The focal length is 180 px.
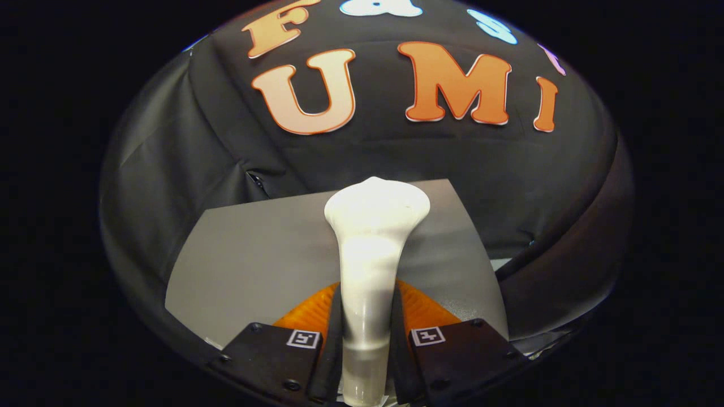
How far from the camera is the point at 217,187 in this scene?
0.637 metres

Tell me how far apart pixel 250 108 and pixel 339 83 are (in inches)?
16.27

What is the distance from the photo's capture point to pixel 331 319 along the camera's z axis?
82 mm

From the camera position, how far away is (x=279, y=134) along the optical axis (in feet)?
2.241

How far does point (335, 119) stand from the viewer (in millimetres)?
608

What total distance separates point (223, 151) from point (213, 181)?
176mm

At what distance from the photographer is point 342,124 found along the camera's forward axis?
622 millimetres

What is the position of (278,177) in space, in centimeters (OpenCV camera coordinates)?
(-47.6, -18.0, 88.6)

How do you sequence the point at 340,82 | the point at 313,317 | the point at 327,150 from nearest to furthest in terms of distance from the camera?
the point at 313,317, the point at 340,82, the point at 327,150

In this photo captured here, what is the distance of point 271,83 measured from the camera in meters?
0.461

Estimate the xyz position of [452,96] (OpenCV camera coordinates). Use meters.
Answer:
(0.285, -0.421, 0.445)

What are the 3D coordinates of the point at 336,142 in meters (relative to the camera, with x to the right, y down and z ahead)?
(-0.123, -0.299, 0.691)

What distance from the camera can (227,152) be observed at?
2.156 ft

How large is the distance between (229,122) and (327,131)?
492 mm

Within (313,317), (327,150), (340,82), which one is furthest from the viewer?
(327,150)

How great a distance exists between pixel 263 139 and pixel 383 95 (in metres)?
0.582

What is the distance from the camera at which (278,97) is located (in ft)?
1.713

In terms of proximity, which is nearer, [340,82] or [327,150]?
[340,82]

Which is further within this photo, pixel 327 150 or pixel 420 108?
pixel 327 150

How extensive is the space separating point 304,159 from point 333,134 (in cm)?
21.2

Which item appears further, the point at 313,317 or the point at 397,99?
the point at 397,99

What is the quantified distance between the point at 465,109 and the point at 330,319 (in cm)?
69.8

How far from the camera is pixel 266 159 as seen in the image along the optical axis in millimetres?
774
